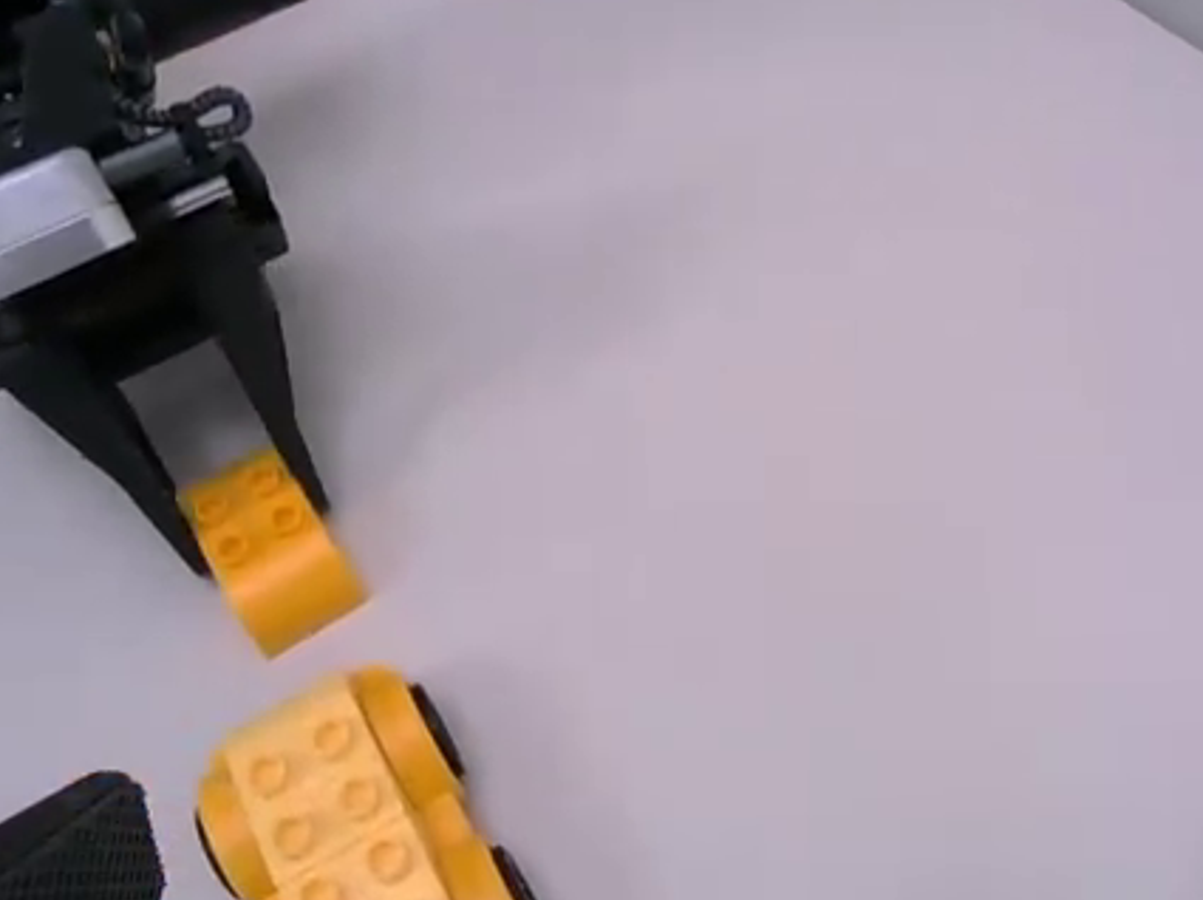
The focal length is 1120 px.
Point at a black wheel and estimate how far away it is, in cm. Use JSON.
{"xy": [519, 890], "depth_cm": 25.7}
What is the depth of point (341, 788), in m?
0.253
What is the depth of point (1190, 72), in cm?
43.9
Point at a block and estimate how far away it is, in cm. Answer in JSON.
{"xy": [281, 567], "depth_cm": 30.7}
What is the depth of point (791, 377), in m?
0.360
